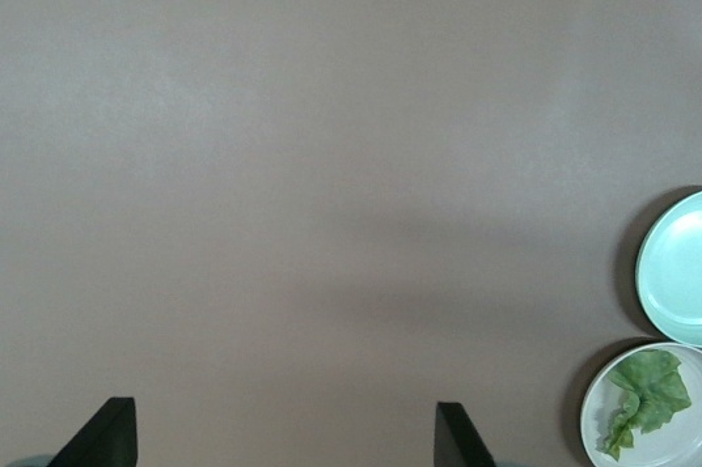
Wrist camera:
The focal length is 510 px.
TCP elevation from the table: 43.9cm
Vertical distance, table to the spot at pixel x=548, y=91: 0.0cm
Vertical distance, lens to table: 59.3cm
